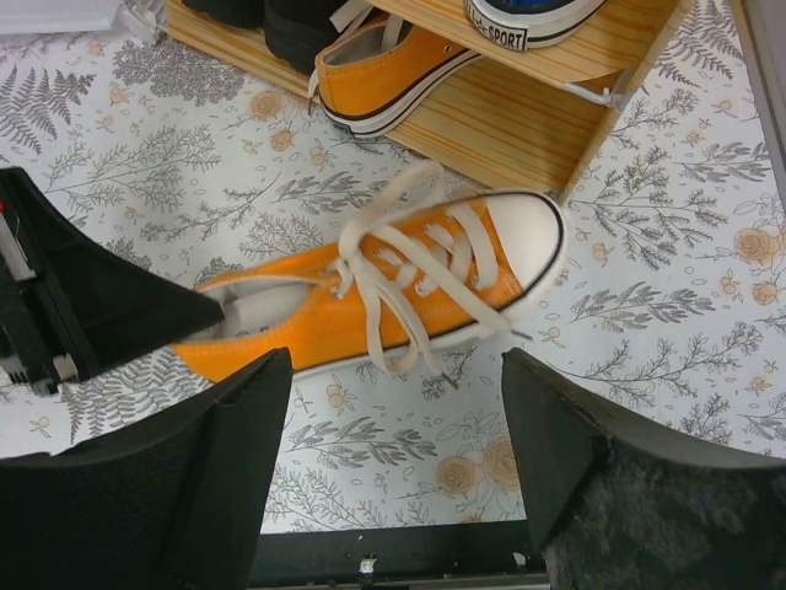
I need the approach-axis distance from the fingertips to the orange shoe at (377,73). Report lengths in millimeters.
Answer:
about 262 mm
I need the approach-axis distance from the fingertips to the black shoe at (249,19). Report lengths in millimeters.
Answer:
about 357 mm
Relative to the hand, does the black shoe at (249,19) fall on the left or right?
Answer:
left
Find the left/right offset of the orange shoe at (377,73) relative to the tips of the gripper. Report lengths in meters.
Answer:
left: 0.014 m
